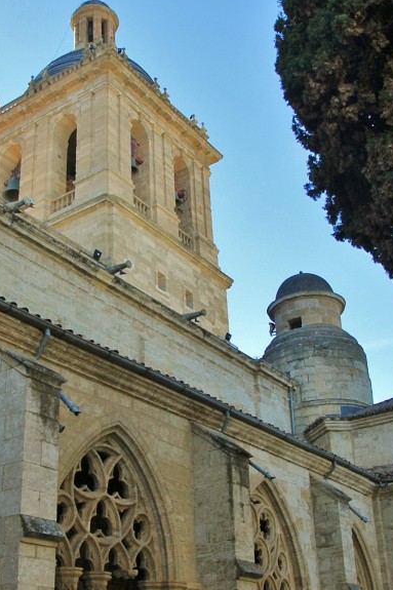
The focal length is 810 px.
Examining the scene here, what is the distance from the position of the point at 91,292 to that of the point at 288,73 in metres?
6.93

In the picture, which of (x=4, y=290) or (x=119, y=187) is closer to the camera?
(x=4, y=290)

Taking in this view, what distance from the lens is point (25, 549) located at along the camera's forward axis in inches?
289

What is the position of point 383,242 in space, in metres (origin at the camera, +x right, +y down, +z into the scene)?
(2.11, -0.59, 9.28)

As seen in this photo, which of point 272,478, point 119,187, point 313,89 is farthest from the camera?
point 119,187

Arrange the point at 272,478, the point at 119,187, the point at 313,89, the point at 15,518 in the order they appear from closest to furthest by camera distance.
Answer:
the point at 15,518
the point at 313,89
the point at 272,478
the point at 119,187

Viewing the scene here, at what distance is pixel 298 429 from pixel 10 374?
1875 centimetres

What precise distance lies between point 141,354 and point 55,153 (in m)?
9.53

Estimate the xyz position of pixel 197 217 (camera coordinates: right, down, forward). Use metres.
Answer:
(0.02, -2.42, 25.25)

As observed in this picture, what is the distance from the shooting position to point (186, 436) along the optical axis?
11172 mm

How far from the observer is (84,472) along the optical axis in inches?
384

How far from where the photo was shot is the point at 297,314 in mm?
28424

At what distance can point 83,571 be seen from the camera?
9.23m

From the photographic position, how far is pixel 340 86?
9.06 m

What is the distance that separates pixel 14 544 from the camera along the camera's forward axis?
7.38m

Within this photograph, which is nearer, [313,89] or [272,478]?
[313,89]

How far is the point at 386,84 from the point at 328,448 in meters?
15.3

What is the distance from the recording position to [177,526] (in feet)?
34.2

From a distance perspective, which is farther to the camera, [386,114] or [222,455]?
[222,455]

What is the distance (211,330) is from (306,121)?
538 inches

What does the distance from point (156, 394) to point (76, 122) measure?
14.8 m

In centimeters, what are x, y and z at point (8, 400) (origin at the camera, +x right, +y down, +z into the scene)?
(-190, 107, 815)

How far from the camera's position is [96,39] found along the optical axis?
2801cm
